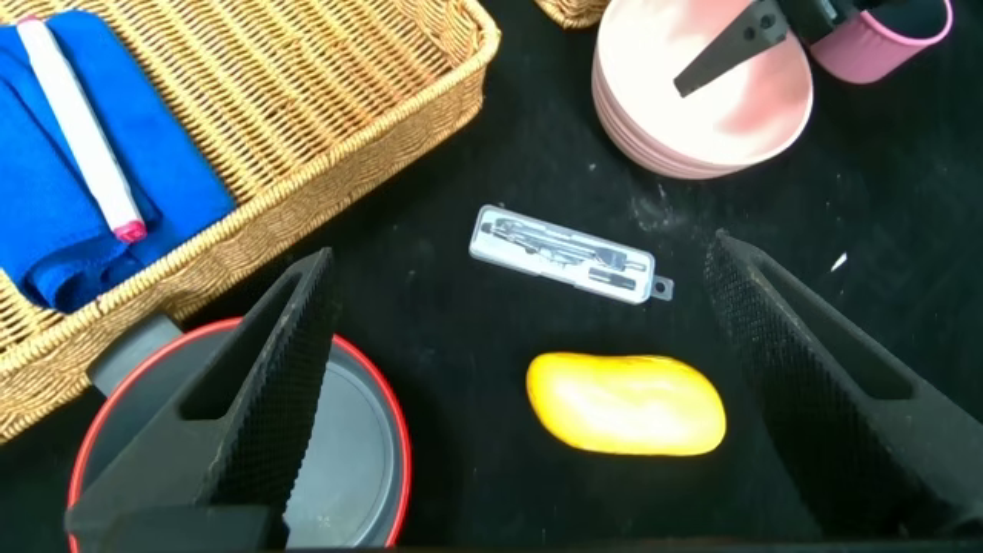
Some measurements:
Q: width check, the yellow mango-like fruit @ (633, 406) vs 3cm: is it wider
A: yes
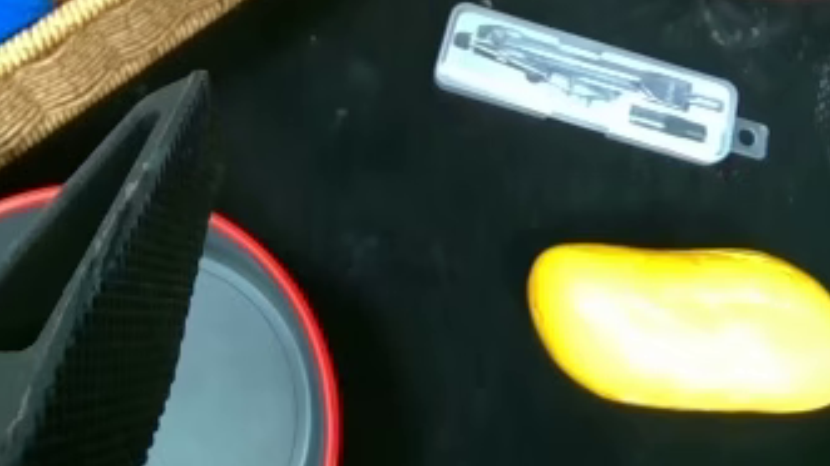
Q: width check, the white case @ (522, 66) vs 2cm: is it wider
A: yes
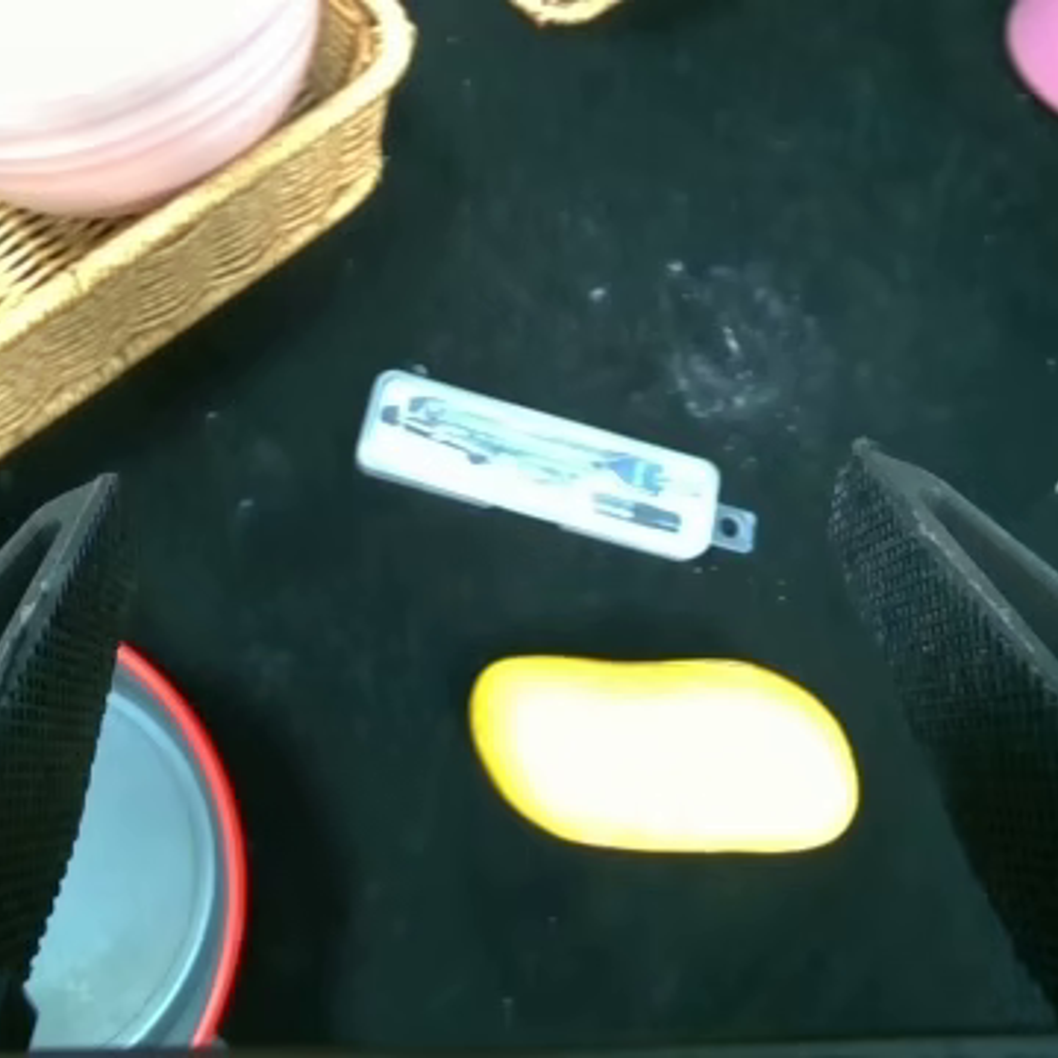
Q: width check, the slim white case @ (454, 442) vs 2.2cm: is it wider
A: yes
